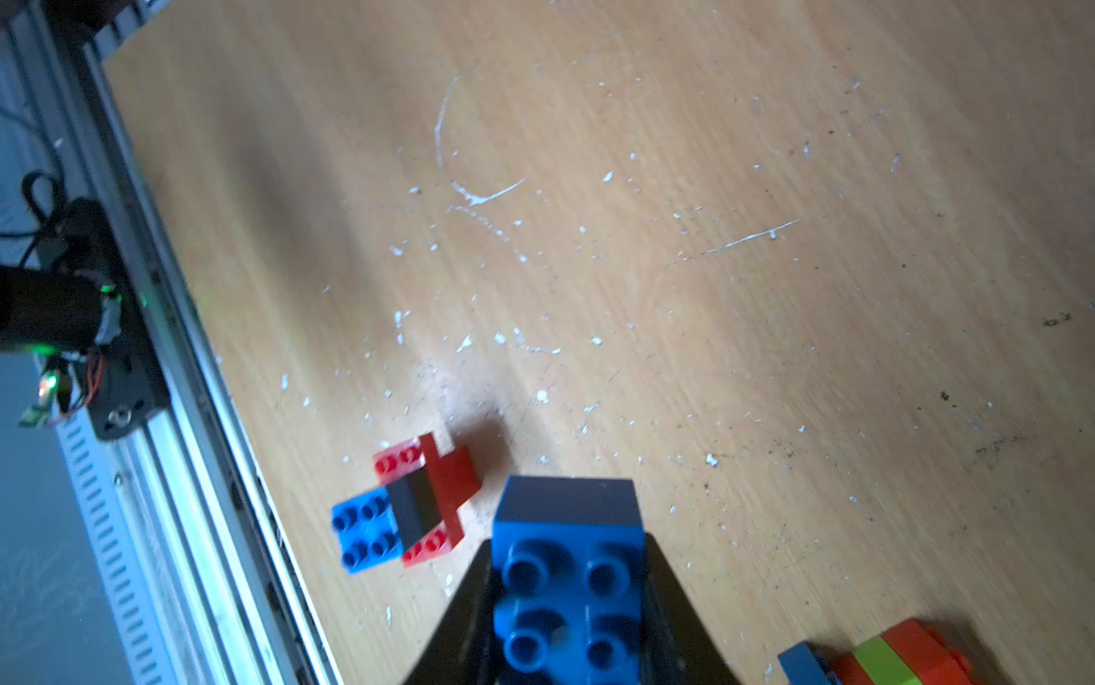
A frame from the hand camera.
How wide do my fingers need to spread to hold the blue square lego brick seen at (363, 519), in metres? 0.030
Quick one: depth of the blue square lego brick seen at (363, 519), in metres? 0.183
